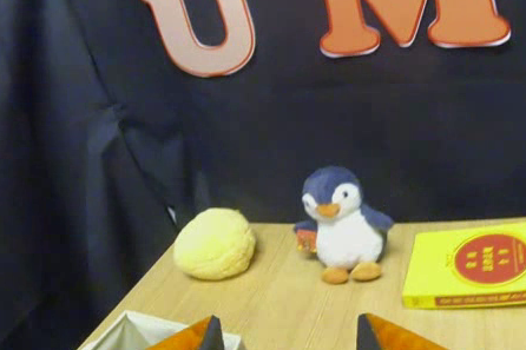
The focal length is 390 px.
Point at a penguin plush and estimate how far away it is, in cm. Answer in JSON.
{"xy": [342, 228], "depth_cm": 63.9}
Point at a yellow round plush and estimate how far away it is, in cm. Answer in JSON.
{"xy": [215, 244], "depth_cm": 69.3}
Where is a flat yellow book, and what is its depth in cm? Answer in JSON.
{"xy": [486, 264], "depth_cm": 53.2}
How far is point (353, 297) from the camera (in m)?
0.615
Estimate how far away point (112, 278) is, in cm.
106.5
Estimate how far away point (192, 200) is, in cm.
119.2
